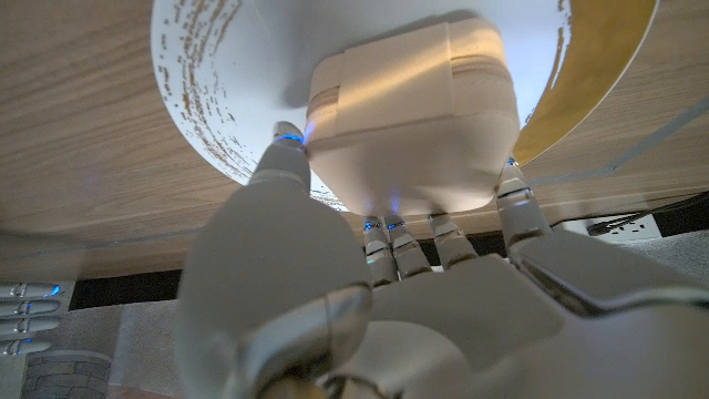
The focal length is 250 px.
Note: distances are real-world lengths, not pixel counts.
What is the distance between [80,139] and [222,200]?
11.9 cm

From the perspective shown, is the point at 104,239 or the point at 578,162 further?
the point at 104,239

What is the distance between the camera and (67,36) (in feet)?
0.363

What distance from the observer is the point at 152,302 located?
582mm

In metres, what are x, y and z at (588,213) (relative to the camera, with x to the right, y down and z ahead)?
(0.403, 0.002, 0.424)

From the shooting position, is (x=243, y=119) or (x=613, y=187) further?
(x=613, y=187)

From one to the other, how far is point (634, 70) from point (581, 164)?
132mm

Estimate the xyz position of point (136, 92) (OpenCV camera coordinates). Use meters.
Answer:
(-0.125, -0.063, 0.140)

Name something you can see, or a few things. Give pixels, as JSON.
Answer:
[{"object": "box", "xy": [410, 111]}, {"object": "plate", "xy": [212, 78]}]

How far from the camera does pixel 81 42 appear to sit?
0.373 feet

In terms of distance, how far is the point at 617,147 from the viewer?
0.231 m

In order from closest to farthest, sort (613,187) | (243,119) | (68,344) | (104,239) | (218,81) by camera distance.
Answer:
(218,81) < (243,119) < (613,187) < (104,239) < (68,344)

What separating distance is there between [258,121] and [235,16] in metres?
0.060

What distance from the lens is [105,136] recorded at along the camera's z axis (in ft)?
0.565

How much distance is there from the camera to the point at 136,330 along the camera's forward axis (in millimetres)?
568

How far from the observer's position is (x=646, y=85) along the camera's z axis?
162 mm

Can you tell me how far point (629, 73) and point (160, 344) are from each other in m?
0.806

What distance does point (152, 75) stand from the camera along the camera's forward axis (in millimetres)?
131
